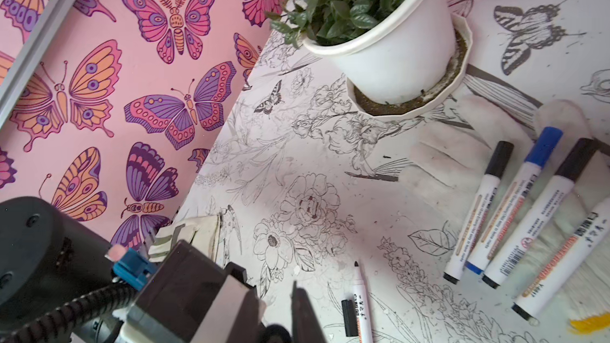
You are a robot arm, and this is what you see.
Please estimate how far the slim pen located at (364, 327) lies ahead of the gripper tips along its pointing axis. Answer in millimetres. Approximately 123 millimetres.
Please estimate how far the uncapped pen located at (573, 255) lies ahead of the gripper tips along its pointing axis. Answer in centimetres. The uncapped pen located at (573, 255): 9.3 centimetres.
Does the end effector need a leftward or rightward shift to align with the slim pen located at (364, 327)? Right, that's it.
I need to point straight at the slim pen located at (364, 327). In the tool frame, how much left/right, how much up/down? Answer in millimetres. The in-plane displacement from the gripper axis to the slim pen located at (364, 327) amounts to 97 millimetres right and 201 millimetres down.
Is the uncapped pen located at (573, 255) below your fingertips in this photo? No.
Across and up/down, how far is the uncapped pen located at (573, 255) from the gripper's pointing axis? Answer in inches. The in-plane displacement from the gripper axis to the uncapped pen located at (573, 255) amounts to 9.0 inches right and 2.8 inches down.
